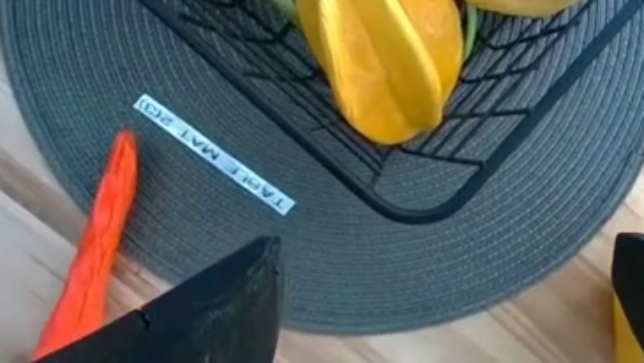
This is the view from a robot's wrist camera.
I want to know how far the white label located at (214,157) is from the camera.
31.6 centimeters
the camera and the spot at (193,224) less than 53 centimeters apart? Answer yes or no.
yes
how far apart the spot at (586,362) and the white label located at (214,157)
23.8 centimeters
How distant is the spot at (637,155) from the spot at (625,140)?
1.2 centimeters
I'd like the distance from the camera to the spot at (586,362).
31.2 centimeters
How far away does the spot at (6,259) sit from the point where this was shot?
32.1 centimeters
